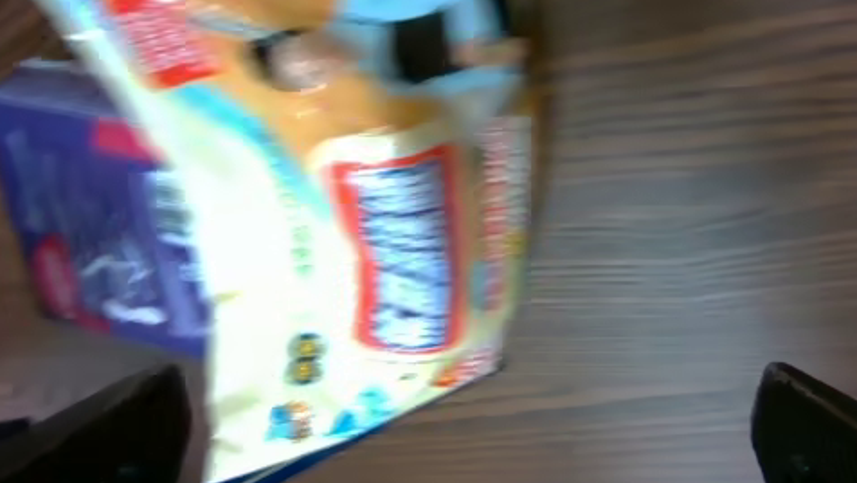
[request] How far should I advance the hand so its fingertips are level with the glossy crinkled plastic packet at pixel (299,27)?
[reply] 0.077 meters
[request] aim check on the glossy crinkled plastic packet at pixel (299,27), tolerance 0.04 meters
True or false?
[reply] false
